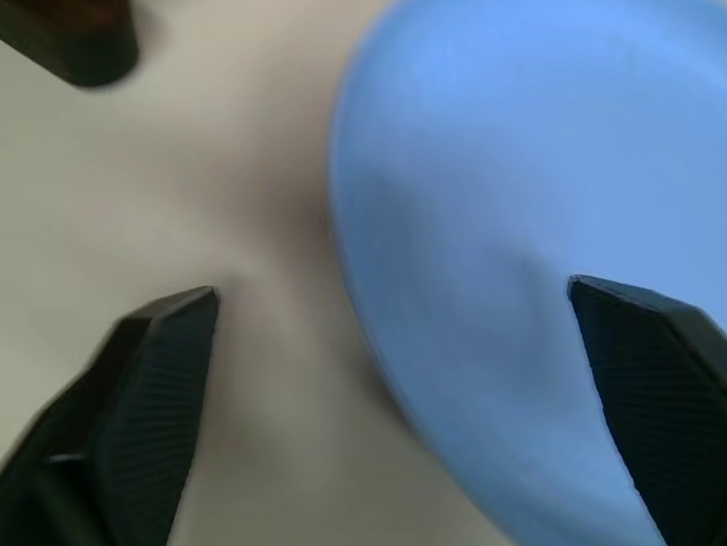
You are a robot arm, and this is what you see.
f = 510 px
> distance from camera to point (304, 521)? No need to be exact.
93 mm
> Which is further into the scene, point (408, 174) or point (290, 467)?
Point (408, 174)
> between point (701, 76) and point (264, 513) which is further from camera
Point (701, 76)
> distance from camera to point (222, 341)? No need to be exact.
107 mm
